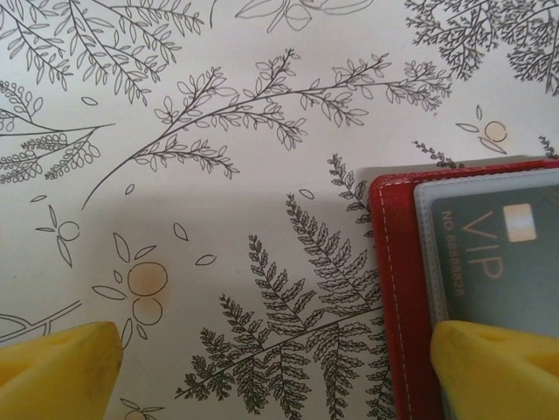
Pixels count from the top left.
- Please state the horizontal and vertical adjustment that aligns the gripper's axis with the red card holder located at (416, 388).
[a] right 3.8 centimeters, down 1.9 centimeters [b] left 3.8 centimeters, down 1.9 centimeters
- a
